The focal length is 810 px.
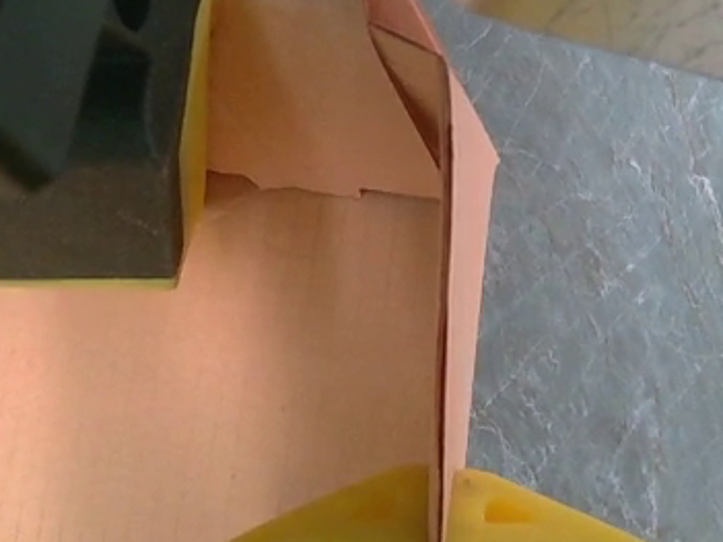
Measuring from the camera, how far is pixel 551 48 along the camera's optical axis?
241mm

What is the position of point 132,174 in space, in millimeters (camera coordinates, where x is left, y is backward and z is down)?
(19, -68, -8)

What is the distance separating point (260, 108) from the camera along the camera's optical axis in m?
0.105

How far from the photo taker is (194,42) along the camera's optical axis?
0.076m

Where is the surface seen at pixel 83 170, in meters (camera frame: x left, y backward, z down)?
(0.023, -0.068, -0.008)

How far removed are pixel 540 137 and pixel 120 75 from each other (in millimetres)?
190

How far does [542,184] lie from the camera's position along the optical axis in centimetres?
24.1

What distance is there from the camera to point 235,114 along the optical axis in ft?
0.353

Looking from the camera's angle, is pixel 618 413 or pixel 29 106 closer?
pixel 29 106

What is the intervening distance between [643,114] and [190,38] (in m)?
0.227

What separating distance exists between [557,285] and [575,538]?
17.7 centimetres

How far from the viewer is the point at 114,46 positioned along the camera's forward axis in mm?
64

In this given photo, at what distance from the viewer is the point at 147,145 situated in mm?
66

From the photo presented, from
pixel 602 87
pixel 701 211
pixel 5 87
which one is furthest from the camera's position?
pixel 701 211

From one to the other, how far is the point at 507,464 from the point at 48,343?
0.471 feet

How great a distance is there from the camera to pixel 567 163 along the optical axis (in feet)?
0.808

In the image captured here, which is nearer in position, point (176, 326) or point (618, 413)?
point (176, 326)

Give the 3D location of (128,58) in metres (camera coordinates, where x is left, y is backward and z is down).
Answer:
(0.018, -0.065, -0.017)

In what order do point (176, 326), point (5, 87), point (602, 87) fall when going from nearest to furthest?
point (5, 87) < point (176, 326) < point (602, 87)

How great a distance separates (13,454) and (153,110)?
0.296 ft

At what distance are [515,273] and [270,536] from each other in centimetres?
16.8

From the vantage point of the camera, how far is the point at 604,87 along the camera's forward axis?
0.838ft
